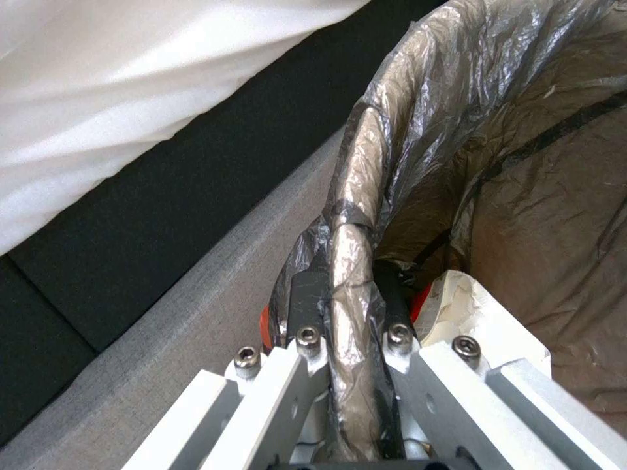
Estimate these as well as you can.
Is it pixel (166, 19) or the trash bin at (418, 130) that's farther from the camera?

Pixel (166, 19)

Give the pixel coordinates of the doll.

Not in frame

